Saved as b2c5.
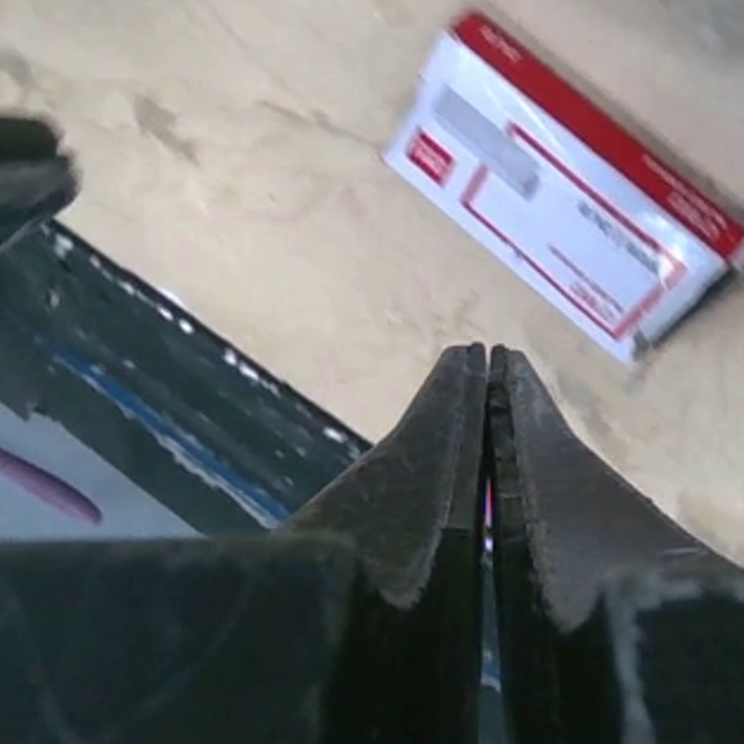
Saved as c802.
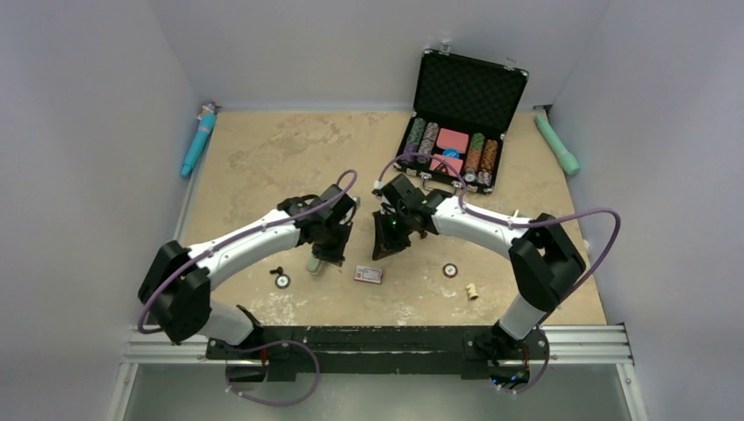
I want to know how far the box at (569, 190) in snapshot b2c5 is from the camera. About 19.5 centimeters.
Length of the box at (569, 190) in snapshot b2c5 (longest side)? About 6.9 centimeters.
